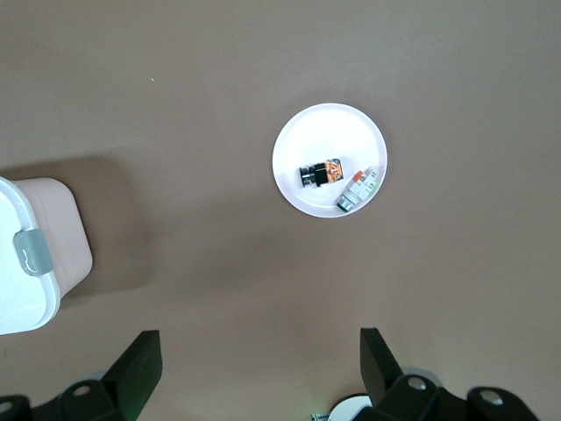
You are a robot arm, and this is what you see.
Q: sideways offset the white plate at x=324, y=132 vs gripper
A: 8.4cm right
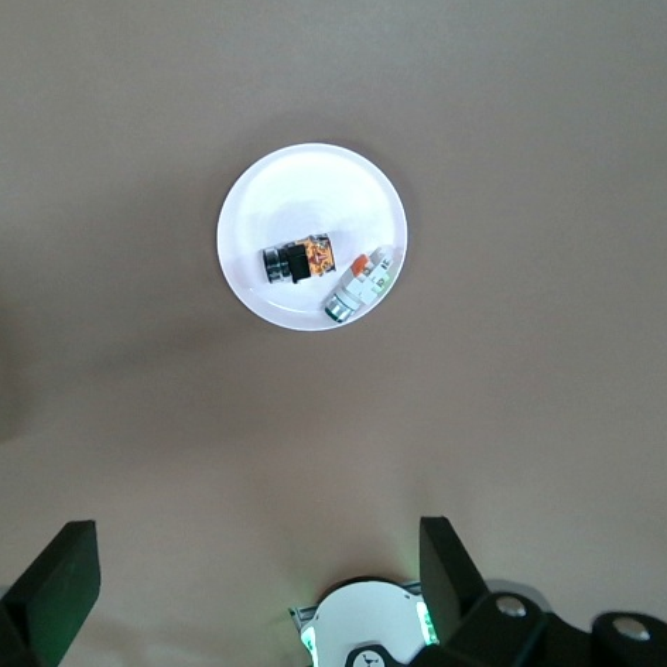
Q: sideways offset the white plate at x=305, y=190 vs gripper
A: 2.5cm right
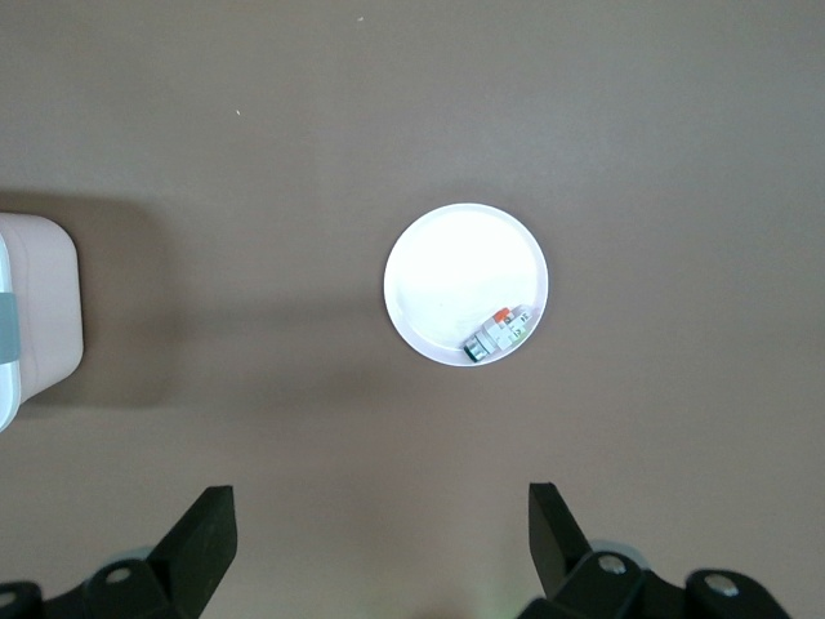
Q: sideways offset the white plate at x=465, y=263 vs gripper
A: 7.3cm right
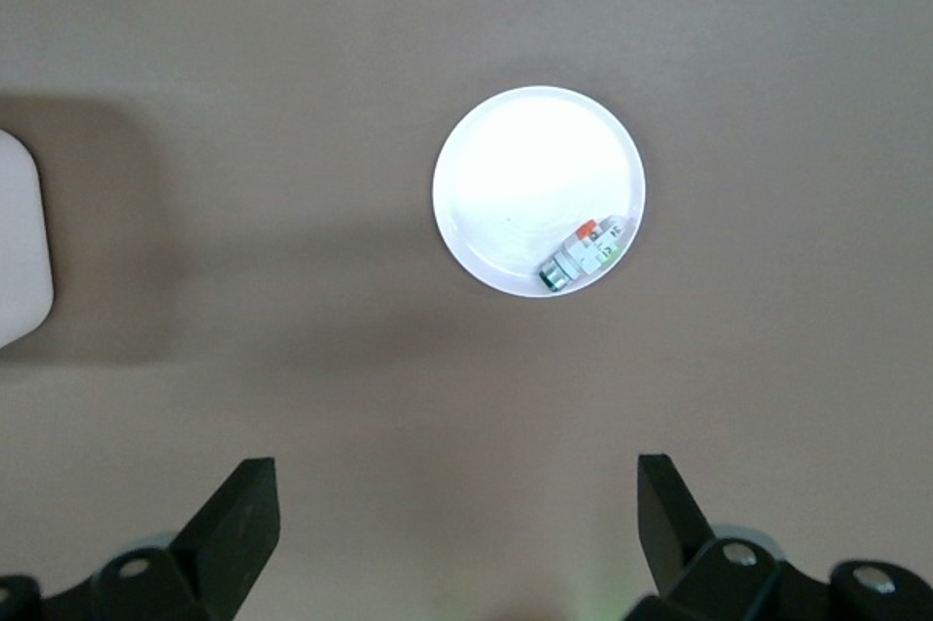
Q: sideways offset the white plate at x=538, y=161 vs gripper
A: 5.0cm right
